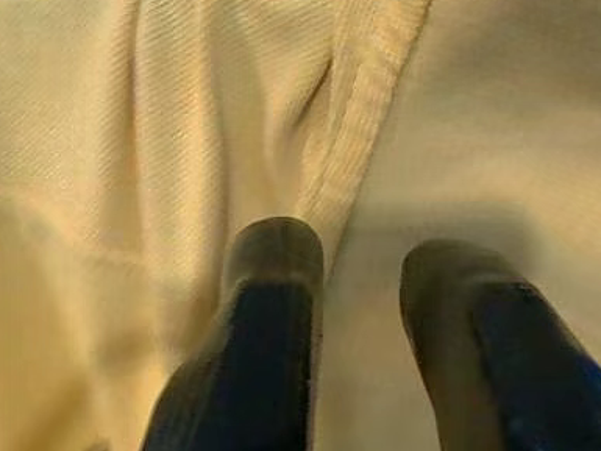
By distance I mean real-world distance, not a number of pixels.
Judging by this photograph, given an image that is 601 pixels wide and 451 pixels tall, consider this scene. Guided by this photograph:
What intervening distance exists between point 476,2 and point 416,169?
0.032m

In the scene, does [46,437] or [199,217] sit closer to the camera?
[199,217]

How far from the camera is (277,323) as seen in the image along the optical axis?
7.0 cm

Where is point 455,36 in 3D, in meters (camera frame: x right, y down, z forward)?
(0.026, -0.032, 0.105)

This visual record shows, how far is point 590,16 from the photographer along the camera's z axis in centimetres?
9.7

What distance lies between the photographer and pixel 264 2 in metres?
0.131

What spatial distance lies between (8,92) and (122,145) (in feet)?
0.116

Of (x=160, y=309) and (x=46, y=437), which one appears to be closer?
(x=160, y=309)

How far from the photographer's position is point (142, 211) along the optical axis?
0.494ft

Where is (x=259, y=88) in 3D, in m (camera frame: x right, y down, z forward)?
(-0.009, -0.029, 0.136)

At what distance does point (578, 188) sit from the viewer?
0.116 meters

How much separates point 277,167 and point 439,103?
0.040m

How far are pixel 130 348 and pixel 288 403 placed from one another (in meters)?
0.117

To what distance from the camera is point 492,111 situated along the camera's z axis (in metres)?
0.114

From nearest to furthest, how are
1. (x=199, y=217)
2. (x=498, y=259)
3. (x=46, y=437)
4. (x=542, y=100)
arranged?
(x=498, y=259)
(x=542, y=100)
(x=199, y=217)
(x=46, y=437)

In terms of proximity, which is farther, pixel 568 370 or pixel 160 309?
pixel 160 309

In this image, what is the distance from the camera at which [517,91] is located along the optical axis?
0.364 ft

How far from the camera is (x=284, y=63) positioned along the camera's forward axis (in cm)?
13.1

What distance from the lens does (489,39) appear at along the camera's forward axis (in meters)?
0.104

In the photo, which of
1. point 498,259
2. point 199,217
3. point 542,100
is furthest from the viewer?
point 199,217

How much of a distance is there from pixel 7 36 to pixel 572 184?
13.5 cm

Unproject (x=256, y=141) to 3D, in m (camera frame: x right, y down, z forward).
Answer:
(-0.009, -0.018, 0.139)
